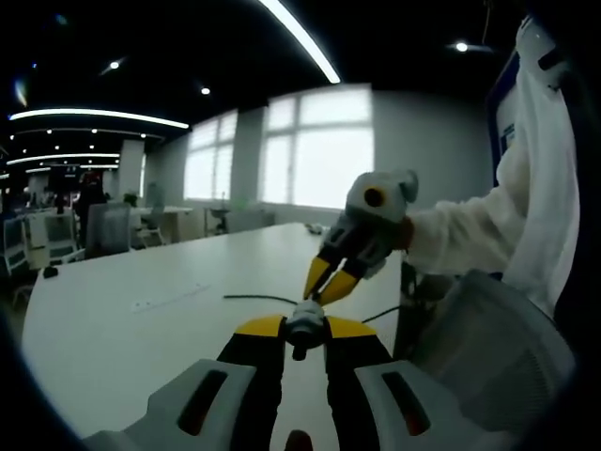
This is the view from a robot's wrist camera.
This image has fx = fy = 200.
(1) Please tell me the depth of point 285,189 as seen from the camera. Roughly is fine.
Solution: It's roughly 9ft from the lens.
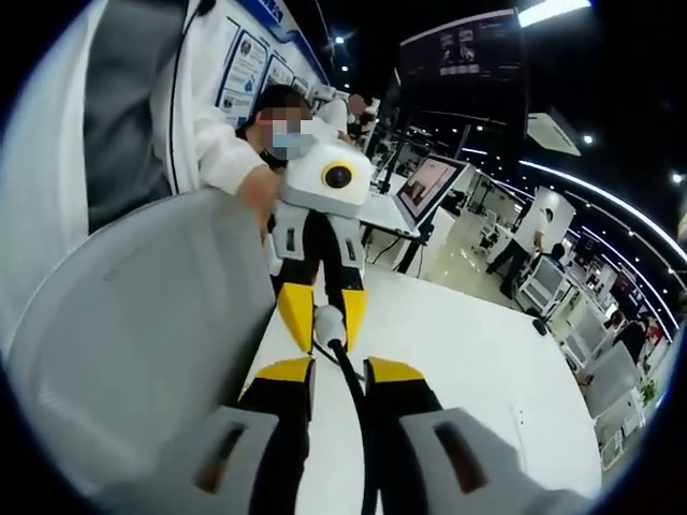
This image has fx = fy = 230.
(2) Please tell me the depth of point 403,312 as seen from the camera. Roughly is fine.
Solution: It's roughly 2ft from the lens.
